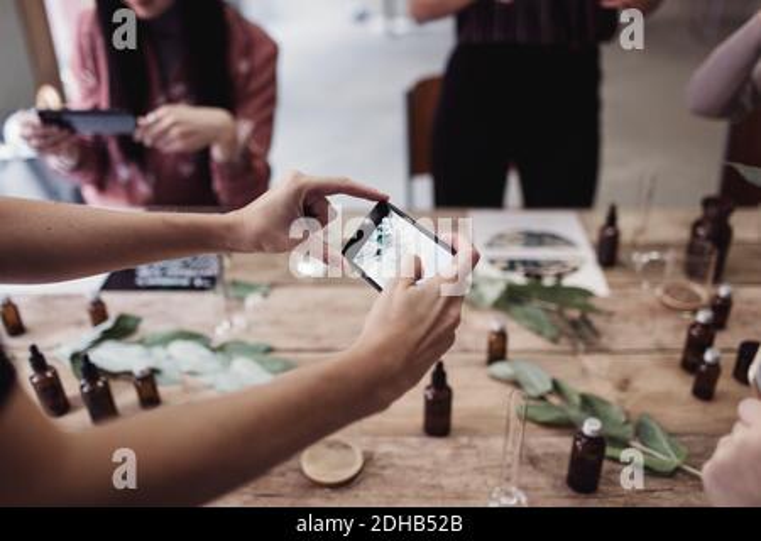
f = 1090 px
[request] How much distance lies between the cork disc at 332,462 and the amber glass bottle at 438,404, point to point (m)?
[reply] 0.15
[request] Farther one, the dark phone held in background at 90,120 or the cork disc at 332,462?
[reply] dark phone held in background
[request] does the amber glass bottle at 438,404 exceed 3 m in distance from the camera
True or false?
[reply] false
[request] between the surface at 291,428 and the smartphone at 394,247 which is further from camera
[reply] smartphone at 394,247
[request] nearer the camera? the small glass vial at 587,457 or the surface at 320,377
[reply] surface at 320,377
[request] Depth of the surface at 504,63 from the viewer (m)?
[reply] 1.92
